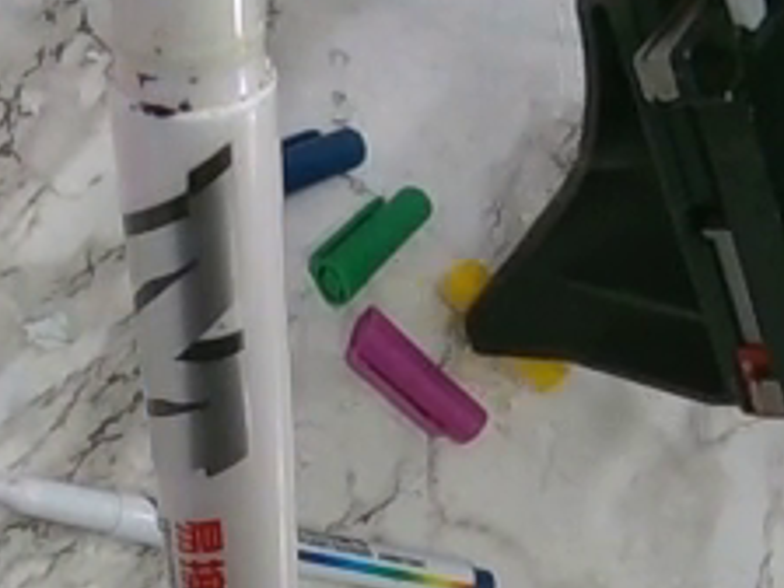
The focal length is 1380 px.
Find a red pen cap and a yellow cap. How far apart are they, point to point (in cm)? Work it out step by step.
Red pen cap: pixel (386, 358), depth ≈ 34.0 cm
Yellow cap: pixel (463, 281), depth ≈ 36.5 cm
Difference across the image ≈ 3.1 cm
Depth difference = 36.5 − 34.0 = 2.5 cm
Total distance = √(difference across the image² + depth difference²) = √(3.1² + 2.5²) = 4.0 cm
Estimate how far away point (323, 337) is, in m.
0.341
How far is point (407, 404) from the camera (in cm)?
34.6
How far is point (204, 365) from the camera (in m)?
0.091
